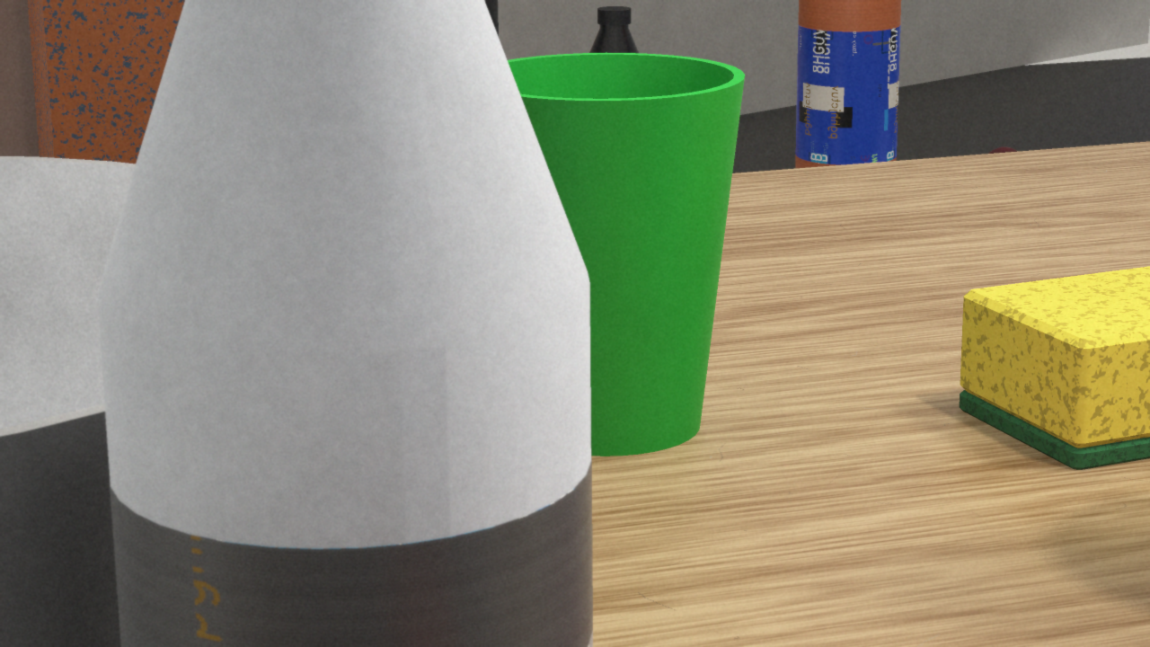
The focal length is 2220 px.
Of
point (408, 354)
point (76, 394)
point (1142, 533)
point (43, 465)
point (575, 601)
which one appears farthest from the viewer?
point (1142, 533)

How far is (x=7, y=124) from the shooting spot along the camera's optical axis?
3.71 m

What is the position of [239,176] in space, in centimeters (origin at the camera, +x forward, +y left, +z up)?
(24.7, 3.7, 1.6)

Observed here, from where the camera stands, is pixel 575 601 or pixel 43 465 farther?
pixel 43 465

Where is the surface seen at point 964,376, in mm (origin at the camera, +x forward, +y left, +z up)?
(654, -114, -15)

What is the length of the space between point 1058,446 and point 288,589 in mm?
397

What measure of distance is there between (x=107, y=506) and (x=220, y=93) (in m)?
0.08

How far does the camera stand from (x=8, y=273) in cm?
46.5

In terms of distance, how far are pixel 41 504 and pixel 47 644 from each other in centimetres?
2.0

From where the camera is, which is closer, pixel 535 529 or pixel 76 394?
pixel 535 529

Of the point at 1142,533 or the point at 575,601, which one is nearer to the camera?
the point at 575,601

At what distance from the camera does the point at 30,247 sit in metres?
0.46

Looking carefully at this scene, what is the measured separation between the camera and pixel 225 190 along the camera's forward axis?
0.813 feet

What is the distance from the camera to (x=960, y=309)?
76.5 cm

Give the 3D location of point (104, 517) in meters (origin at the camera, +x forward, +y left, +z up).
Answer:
(0.303, 0.064, -0.026)

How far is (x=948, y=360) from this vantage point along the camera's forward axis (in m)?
0.71

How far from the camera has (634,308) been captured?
23.90 inches

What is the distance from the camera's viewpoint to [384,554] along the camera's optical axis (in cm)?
25.2

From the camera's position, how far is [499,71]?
26.1 cm

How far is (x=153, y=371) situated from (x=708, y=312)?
383 mm

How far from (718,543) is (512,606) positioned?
0.992 feet

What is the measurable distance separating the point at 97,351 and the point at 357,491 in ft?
0.75

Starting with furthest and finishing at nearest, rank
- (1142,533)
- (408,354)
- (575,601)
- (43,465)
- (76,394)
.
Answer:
(1142,533) > (76,394) > (43,465) > (575,601) > (408,354)
